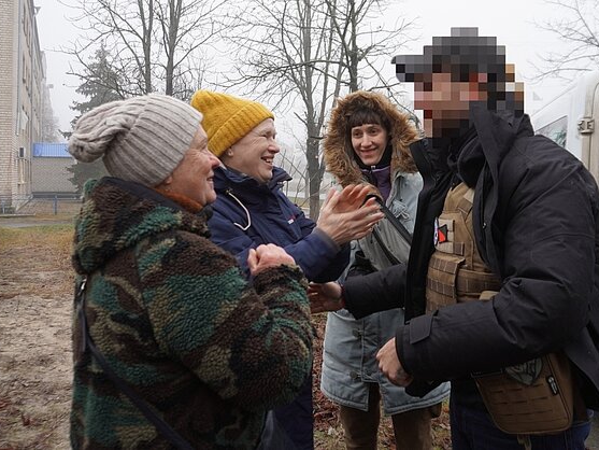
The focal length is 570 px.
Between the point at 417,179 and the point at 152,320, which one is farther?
the point at 417,179

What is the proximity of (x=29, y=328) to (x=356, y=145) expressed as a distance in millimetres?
5189

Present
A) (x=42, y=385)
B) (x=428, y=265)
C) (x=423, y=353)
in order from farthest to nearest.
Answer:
(x=42, y=385), (x=428, y=265), (x=423, y=353)

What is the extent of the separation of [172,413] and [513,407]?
932mm

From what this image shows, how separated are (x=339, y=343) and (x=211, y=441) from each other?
5.23 ft

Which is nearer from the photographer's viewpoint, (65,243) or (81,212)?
(81,212)

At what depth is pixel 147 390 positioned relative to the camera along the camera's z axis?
1.37m

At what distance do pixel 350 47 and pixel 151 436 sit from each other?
7.42 m

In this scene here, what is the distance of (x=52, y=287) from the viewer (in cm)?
938

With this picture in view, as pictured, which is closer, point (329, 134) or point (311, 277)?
point (311, 277)

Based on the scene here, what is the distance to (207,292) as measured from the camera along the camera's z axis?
51.6 inches

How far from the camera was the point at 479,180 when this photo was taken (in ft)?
5.37

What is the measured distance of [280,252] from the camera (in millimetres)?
1588

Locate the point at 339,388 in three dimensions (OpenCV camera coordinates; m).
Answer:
(0.21, 0.83, 2.92)

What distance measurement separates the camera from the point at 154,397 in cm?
137

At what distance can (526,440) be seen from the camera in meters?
1.61

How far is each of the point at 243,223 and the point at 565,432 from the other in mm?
1308

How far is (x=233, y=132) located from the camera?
234 cm

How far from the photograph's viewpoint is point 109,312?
1357 millimetres

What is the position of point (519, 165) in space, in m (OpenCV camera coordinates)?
(0.61, -0.17, 1.56)

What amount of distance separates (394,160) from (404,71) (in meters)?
1.08

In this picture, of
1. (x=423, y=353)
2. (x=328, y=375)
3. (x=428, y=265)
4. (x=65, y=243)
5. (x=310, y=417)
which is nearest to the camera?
(x=423, y=353)

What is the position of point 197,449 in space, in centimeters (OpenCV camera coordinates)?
(-25, 55, 141)
